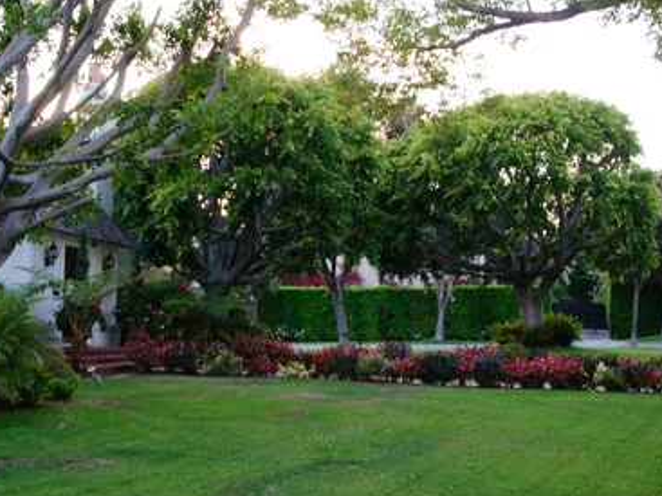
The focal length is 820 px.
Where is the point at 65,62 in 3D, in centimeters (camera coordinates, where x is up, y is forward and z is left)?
(259, 1133, 370)

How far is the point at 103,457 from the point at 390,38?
5.34 metres

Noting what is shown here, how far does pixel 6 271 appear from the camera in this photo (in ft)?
63.1

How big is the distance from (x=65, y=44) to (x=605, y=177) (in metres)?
15.8

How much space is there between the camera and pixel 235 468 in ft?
24.9

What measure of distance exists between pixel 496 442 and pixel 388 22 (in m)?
4.90

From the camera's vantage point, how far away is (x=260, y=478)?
7181mm

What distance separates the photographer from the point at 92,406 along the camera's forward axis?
38.3 feet

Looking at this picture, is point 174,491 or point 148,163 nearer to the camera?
point 174,491

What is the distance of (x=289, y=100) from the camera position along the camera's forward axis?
67.2 feet

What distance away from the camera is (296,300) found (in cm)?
3787

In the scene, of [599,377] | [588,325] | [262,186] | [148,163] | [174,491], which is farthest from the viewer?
[588,325]

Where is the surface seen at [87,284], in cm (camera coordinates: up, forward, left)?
(-74, 1662, 497)

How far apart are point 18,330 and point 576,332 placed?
65.8 ft

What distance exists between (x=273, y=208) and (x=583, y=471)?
560 inches

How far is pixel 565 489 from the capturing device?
716 cm

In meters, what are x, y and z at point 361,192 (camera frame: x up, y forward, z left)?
(1.55, 22.70, -0.85)

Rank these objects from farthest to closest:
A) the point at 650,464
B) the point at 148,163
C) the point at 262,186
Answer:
the point at 262,186 → the point at 148,163 → the point at 650,464

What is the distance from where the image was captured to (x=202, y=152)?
12205 mm

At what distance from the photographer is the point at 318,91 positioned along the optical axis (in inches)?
841

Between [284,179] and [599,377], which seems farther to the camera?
[284,179]

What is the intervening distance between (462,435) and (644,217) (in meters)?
15.5

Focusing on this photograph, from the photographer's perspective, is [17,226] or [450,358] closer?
[17,226]
